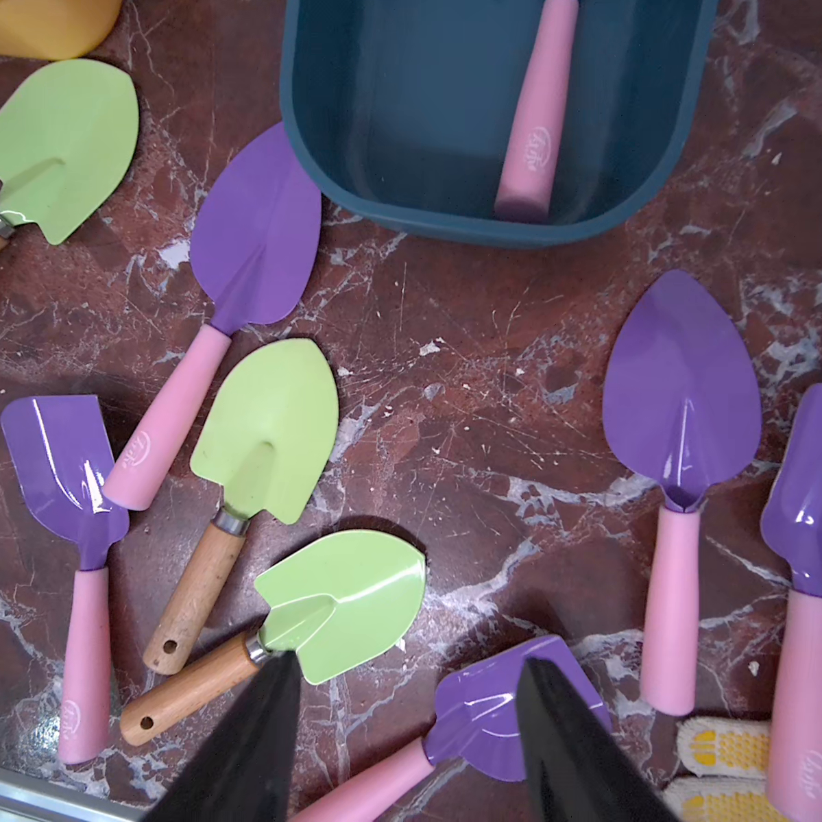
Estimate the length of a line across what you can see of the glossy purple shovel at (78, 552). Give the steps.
Physical size ≈ 19.0 cm
Edge pixels: (52, 396), (108, 729)
Apparent size = √((108 - 52)² + (729 - 396)²) = 338 px
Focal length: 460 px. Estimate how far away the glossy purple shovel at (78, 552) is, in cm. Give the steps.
Distance from the camera = focal length · physical size / apparent size = 460 · 19.0 / 338 = 25.9 cm
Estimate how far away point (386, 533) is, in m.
0.273
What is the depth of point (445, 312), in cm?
25.8
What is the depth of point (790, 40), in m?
0.229
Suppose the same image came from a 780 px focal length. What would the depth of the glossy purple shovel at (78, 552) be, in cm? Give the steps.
Distance from the camera = focal length · physical size / apparent size = 780 · 19.0 / 338 = 43.8 cm
